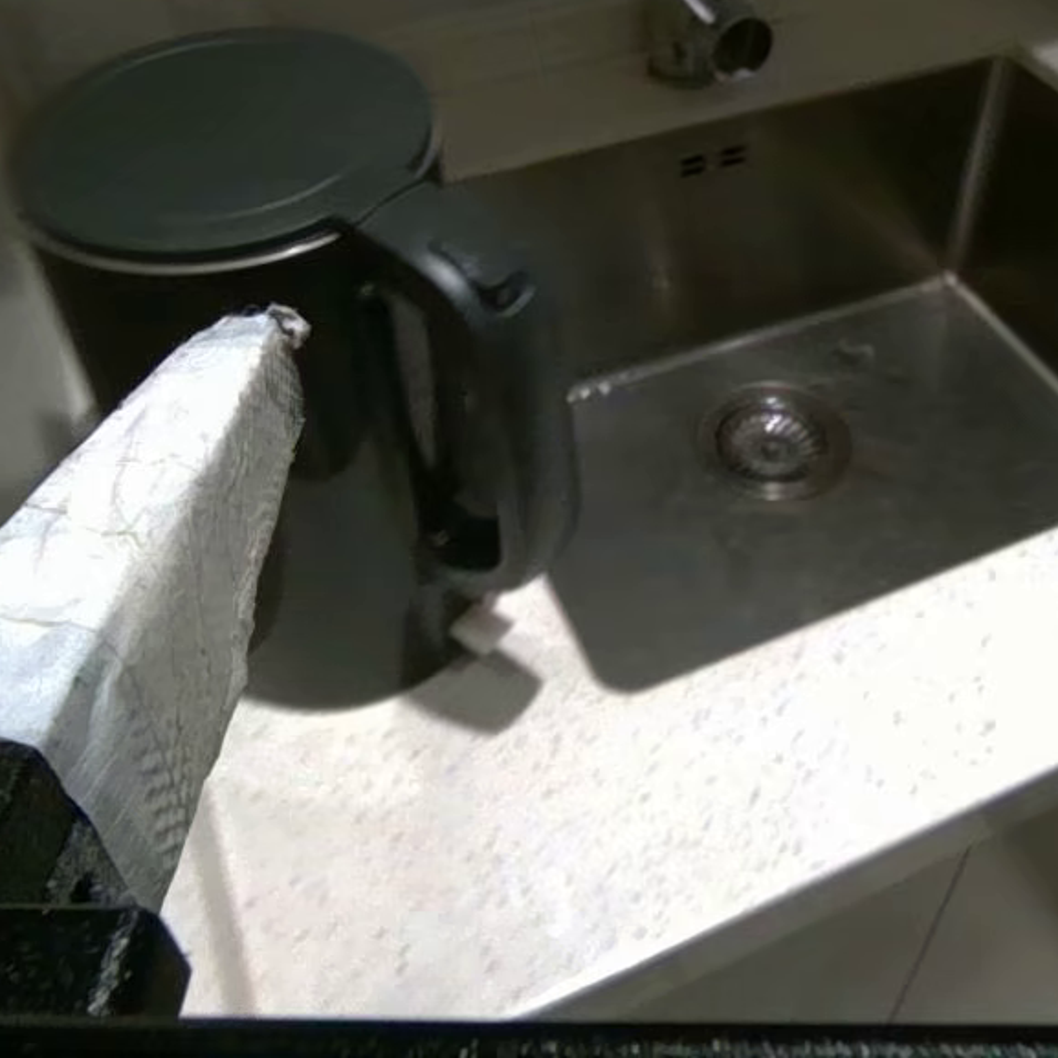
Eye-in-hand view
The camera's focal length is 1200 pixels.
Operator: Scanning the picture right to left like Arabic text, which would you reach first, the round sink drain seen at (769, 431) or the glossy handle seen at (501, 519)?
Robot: the round sink drain
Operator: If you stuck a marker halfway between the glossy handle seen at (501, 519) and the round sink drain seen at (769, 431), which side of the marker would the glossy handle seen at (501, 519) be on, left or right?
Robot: left
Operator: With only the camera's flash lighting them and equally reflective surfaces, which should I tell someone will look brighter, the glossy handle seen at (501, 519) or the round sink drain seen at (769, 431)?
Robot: the glossy handle
